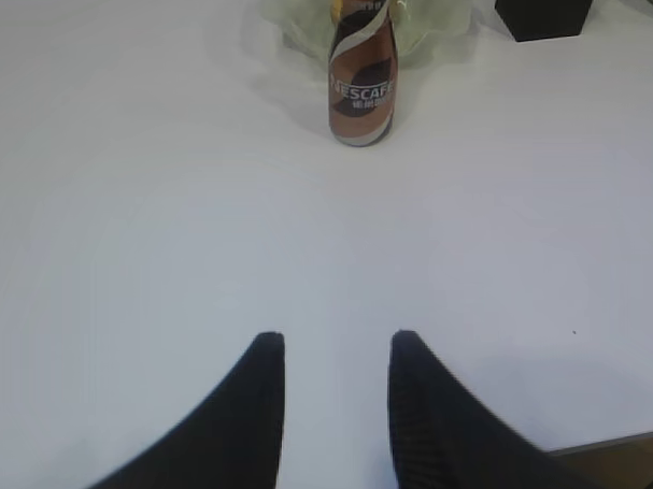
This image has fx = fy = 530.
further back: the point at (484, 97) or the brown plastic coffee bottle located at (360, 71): point at (484, 97)
